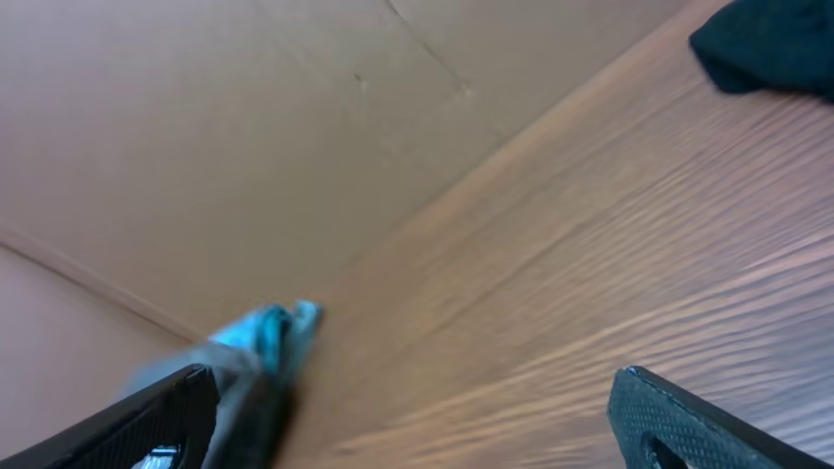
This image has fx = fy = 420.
The gripper's remaining advance to be level with the black cloth seen at x=762, y=44 is 25.3 cm.
The arm's lateral step to align the jaws with the black cloth seen at x=762, y=44 is 24.5 cm right.
